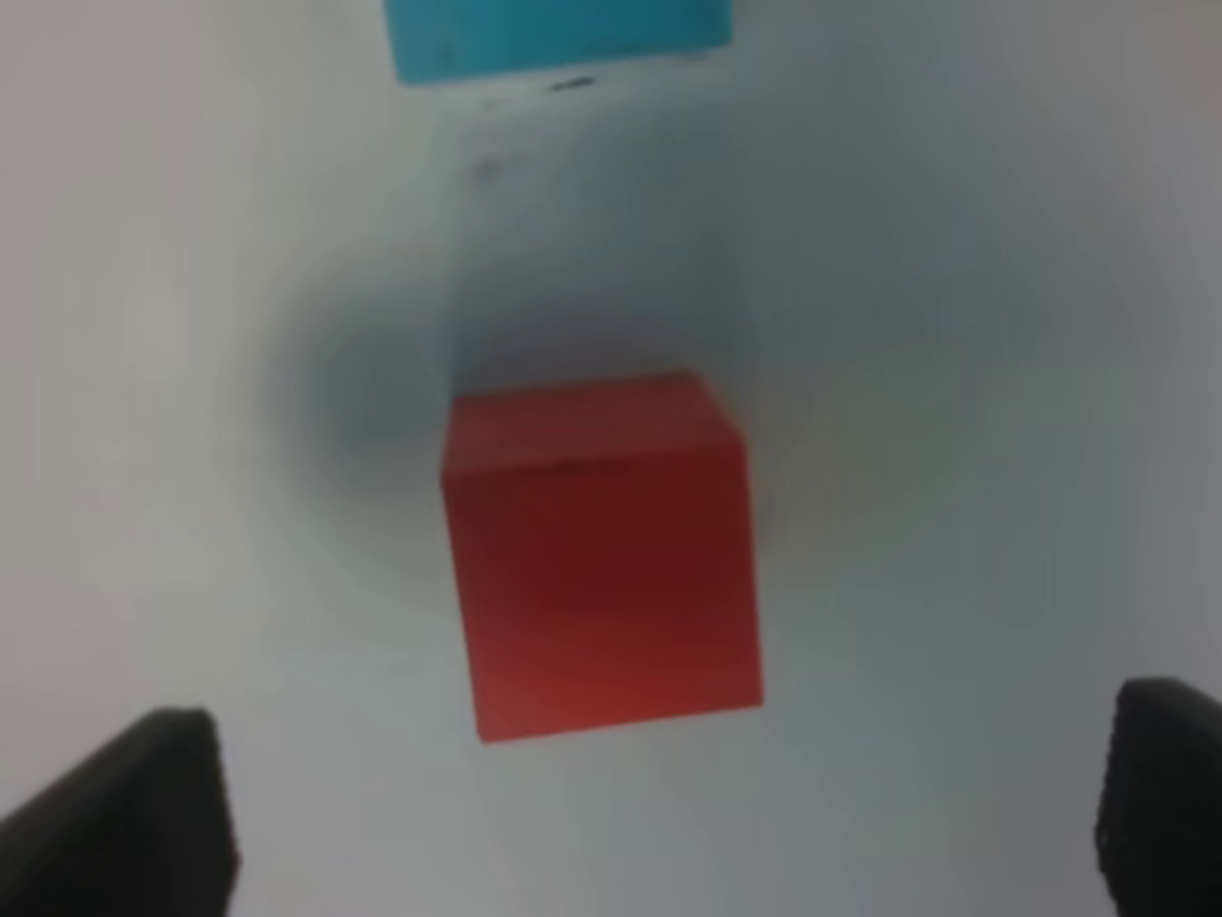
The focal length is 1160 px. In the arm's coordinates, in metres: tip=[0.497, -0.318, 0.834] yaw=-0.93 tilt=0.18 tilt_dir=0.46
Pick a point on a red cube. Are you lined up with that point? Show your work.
Red cube: pixel (602, 554)
Where the gripper would land: (615, 622)
Error right in the picture ≈ -0.002 m
Error up in the picture ≈ 0.009 m
Picture right, in the arm's axes = (cos(yaw), sin(yaw)) = (cos(-0.93), sin(-0.93)) = (0.598, -0.802)
Picture up, in the arm's axes = (-sin(yaw), cos(yaw)) = (0.802, 0.598)
Move = error right × picture right + error up × picture up = -0.002 × (0.598, -0.802) + 0.009 × (0.802, 0.598) = (0.006, 0.007) m
Goal = tip + move = (0.497, -0.318) + (0.006, 0.007) = (0.503, -0.311) m
Distance to move = √(0.006² + 0.007²) = 0.009 m
Lined up (within 0.02 m)? 0.009 < 0.02, so yes
